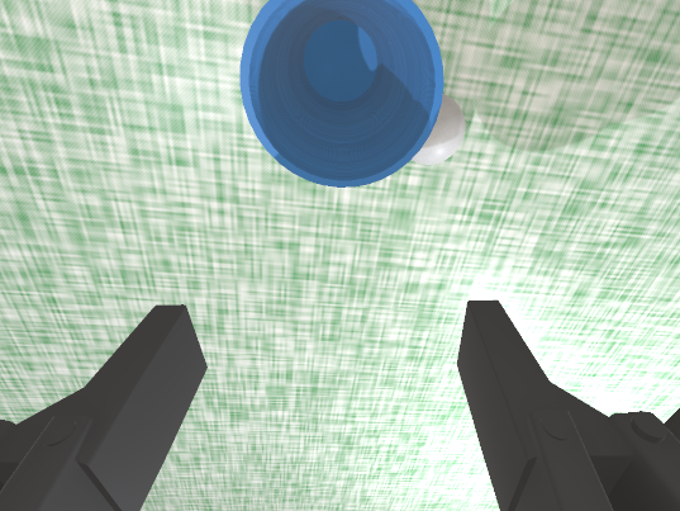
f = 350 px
Not the pixel distance, the real one: how far is the spot at (421, 458) from the cup at (341, 77)?
0.474 metres
I'm wondering how far the ball at (443, 135) is from the spot at (236, 174).
0.144 metres
what's the real distance the spot at (71, 360) to the spot at (251, 282)
0.200 metres
I want to know how far the spot at (71, 360) is from the camera.
0.357 metres
Please compute the straight-line distance between the spot at (352, 252) and the spot at (322, 100).
0.123 metres
Guess how far the ball at (443, 135) is from the lens.
0.191 metres
How far from the camera would you say the spot at (236, 174) is?
0.250 metres
Tell me the distance between the camera and the cup at (341, 77).
0.210 metres
